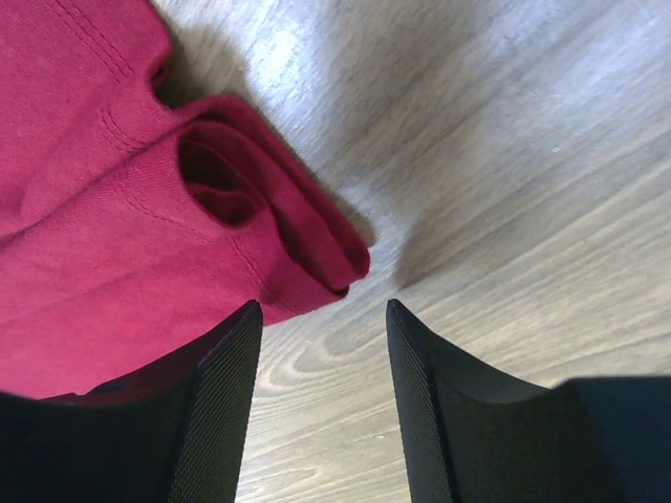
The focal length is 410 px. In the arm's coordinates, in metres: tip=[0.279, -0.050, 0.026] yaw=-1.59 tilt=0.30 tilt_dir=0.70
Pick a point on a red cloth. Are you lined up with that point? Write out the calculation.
Red cloth: at (150, 217)
Spot straight below the gripper: (322, 306)
Gap right in the image: about -0.048 m
Gap up in the image: about 0.041 m
Image right, in the arm's axes = (cos(yaw), sin(yaw)) = (cos(-1.59), sin(-1.59)) = (-0.019, -1.000)
Image up, in the arm's axes = (-sin(yaw), cos(yaw)) = (1.000, -0.019)
Move = gap right * image right + gap up * image up = -0.048 * (-0.019, -1.000) + 0.041 * (1.000, -0.019) = (0.042, 0.047) m
Target = tip + move = (0.279, -0.050) + (0.042, 0.047) = (0.321, -0.003) m
Length of the move = sqrt(0.042^2 + 0.047^2) = 0.063 m
Lined up (within 0.02 m)? 0.063 >= 0.02, so no
